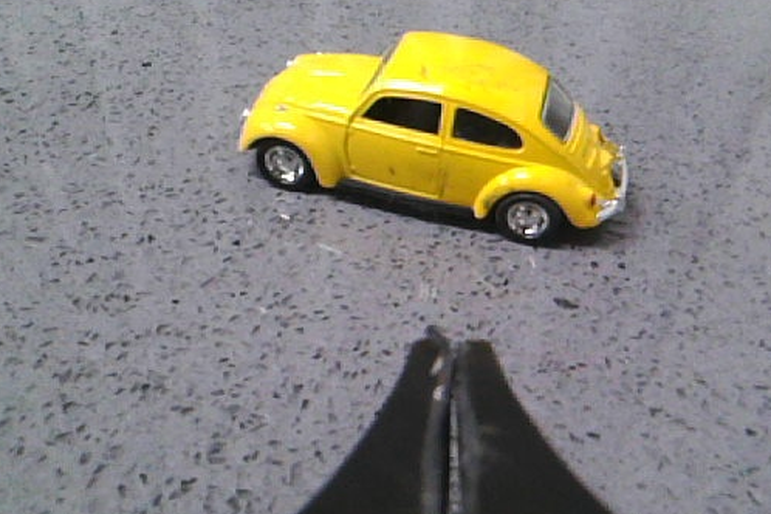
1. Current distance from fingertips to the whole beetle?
9.3 centimeters from the fingertips.
